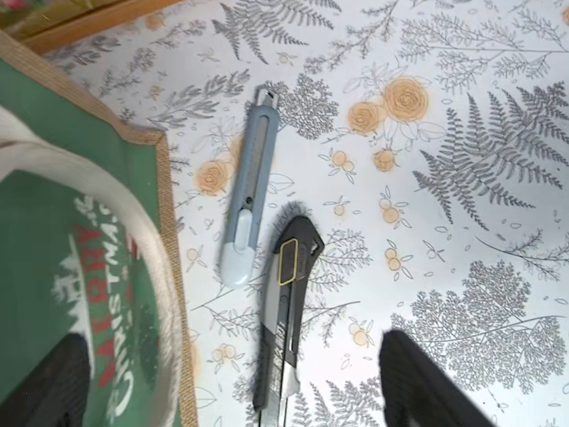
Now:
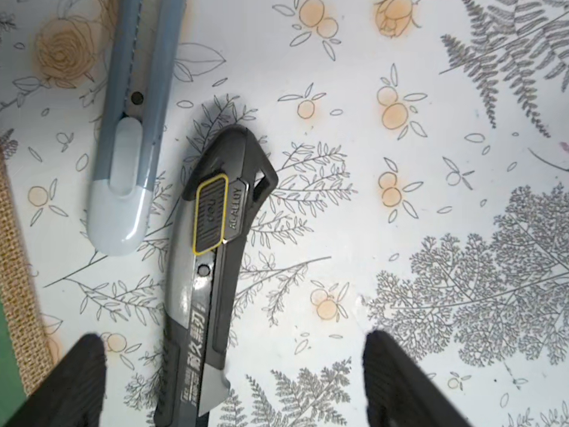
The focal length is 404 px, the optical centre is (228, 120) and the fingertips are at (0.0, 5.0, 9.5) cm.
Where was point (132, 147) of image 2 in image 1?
[246, 224]
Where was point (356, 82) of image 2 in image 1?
[366, 195]
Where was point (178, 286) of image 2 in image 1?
[270, 307]
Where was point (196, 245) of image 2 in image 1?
[280, 280]
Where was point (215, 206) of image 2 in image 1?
[291, 256]
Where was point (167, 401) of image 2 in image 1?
[260, 392]
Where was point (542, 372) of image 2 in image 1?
[518, 400]
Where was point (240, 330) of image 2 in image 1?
[306, 349]
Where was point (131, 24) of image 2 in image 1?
[247, 163]
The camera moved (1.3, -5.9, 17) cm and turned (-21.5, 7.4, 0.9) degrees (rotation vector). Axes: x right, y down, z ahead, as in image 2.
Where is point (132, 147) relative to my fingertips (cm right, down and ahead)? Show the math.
Same point in image 1: (246, 224)
Lens distortion: small, but non-square pixels can throw off triangulation
Estimated depth ~ 17.5 cm
Right of the camera = (x - centre x) * depth / focal length = (132 - 228) * 17.5 / 404 = -4.2 cm
Down from the camera = (y - centre y) * depth / focal length = (147 - 120) * 17.5 / 404 = 1.2 cm
From the fingertips = (right, down, depth) - fingertips = (-4.2, 1.2, 17.5) - (0.0, 5.0, 9.5) = (-4.2, -3.8, 8.0) cm
Between the fingers? no
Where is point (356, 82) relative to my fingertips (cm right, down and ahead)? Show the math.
Same point in image 1: (366, 195)
Lens distortion: small
Without the rotation = (366, 195) rotated by (21.5, -7.4, -0.9) degrees = (310, 40)
Disparity in x = 310 - 356 = -46 px
Pixels from centre = 310 - 228 = 82 px
Depth = (focal length * move right - pixels from centre * move ahead) / disparity = (404 * 1.3 - 82 * 17) / (-46) = (525.2 - 1394) / (-46) = -868.8 / (-46) = 18.9 cm
Right of the camera = (x - centre x) * depth / focal length = (356 - 228) * 18.9 / 404 = 6.0 cm
Down from the camera = (y - centre y) * depth / focal length = (82 - 120) * 18.9 / 404 = -1.8 cm
From the fingertips = (right, down, depth) - fingertips = (6.0, -1.8, 18.9) - (0.0, 5.0, 9.5) = (6.0, -6.8, 9.4) cm
Between the fingers? no
